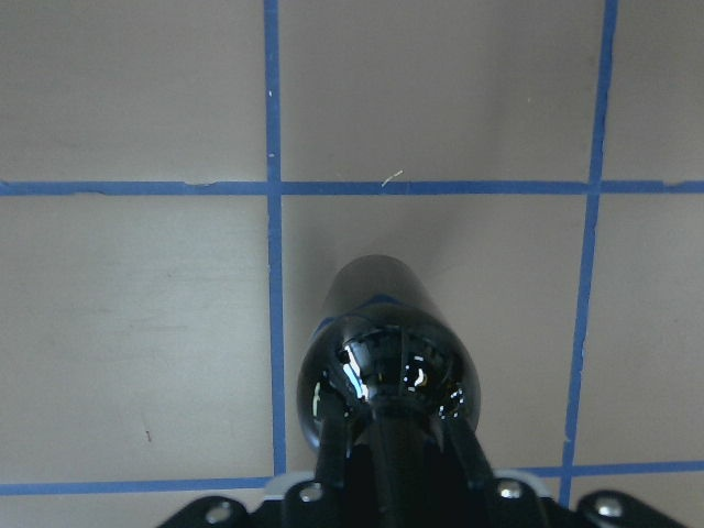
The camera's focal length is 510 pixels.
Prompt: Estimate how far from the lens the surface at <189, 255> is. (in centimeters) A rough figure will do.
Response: 38

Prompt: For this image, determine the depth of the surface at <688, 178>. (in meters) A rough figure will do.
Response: 0.39

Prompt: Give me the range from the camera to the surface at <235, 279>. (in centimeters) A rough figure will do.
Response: 38

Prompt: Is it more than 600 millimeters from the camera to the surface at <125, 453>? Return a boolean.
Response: false

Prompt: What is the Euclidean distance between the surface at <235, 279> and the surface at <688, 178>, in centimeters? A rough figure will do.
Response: 35

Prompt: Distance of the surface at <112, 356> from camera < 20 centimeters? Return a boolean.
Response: false

